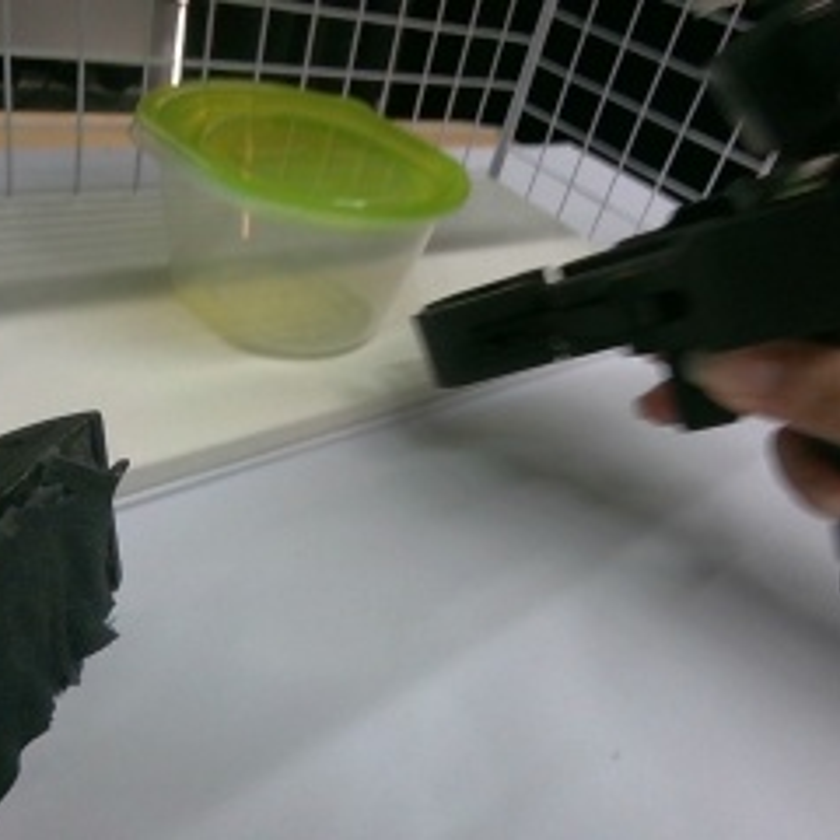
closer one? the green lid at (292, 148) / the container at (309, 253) The container
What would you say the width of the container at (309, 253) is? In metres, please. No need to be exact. ~0.10 m
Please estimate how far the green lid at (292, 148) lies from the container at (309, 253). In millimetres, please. ~64 mm
